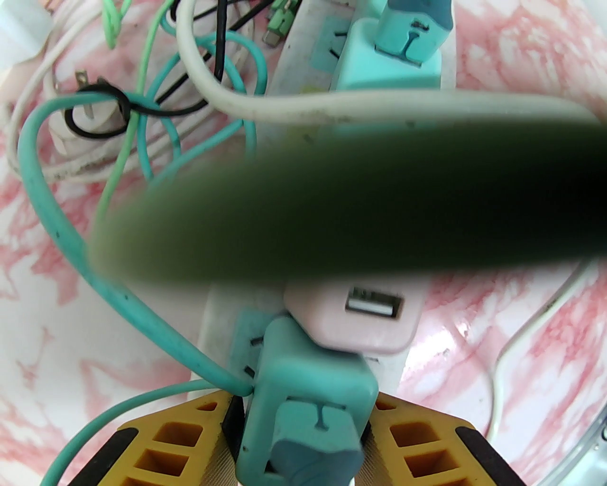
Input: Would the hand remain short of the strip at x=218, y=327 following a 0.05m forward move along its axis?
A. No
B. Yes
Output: A
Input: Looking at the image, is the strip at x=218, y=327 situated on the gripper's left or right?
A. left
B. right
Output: A
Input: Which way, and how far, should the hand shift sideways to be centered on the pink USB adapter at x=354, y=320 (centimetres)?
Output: right: 1.7cm
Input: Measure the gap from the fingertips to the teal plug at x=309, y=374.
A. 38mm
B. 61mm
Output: A
